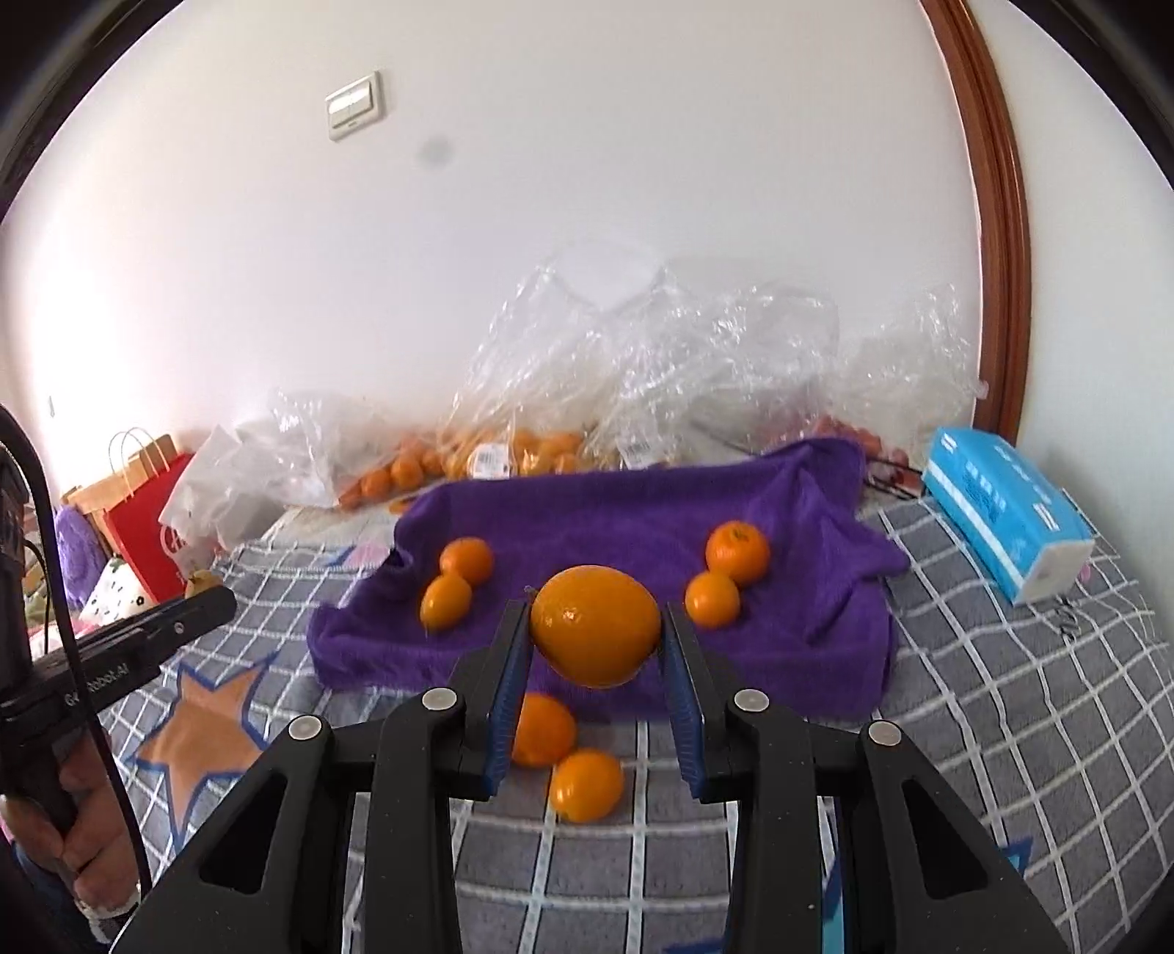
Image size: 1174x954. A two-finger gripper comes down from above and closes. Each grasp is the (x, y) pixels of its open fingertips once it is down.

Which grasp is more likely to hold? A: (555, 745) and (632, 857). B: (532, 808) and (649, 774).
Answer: B

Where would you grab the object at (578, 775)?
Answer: [[533, 813], [646, 767]]

